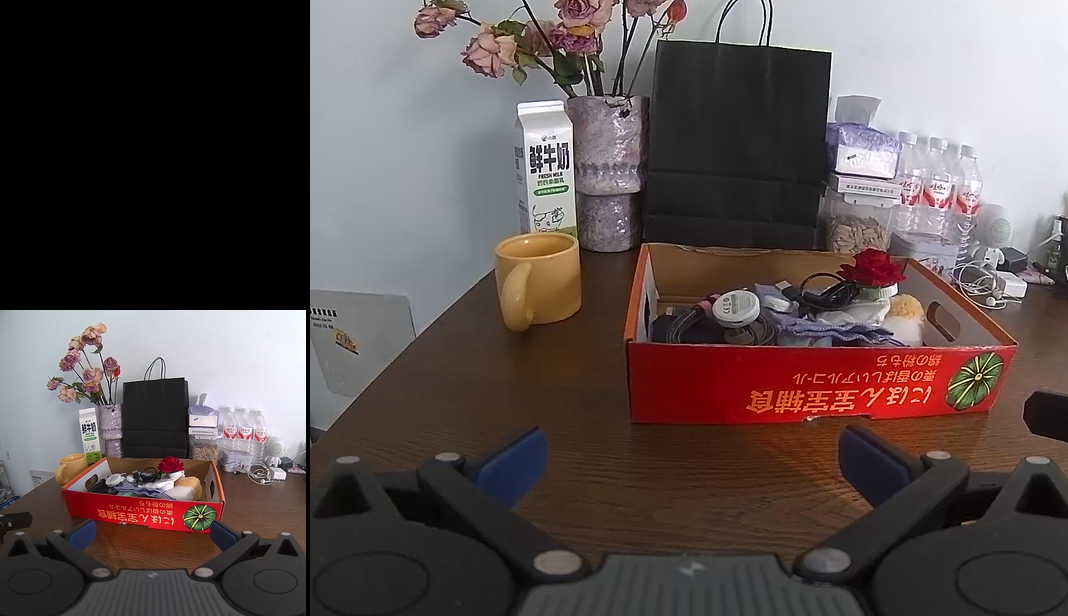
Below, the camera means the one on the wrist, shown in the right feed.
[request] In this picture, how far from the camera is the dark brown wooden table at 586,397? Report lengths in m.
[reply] ~0.37m
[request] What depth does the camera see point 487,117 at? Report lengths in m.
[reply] ~0.72m
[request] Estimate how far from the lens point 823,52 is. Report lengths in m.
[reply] ~0.55m
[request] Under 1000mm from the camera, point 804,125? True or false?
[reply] true
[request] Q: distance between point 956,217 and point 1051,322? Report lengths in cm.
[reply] ~25cm
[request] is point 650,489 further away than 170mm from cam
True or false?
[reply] true
